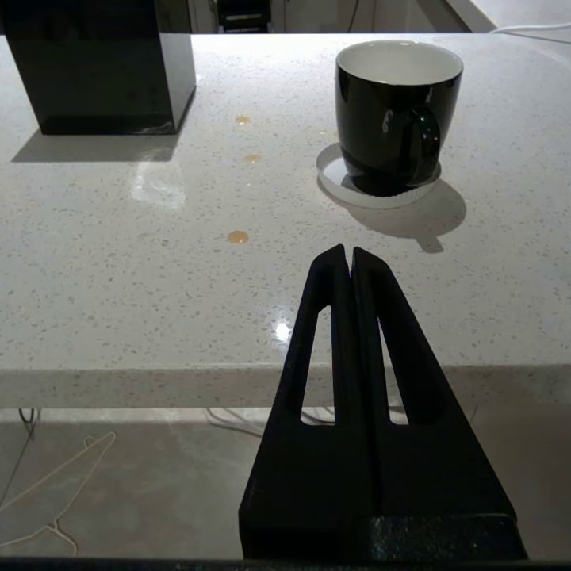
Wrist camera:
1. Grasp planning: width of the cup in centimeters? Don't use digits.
Eight centimetres
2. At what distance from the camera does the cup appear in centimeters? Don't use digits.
Thirty-five centimetres
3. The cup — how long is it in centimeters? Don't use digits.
Twelve centimetres
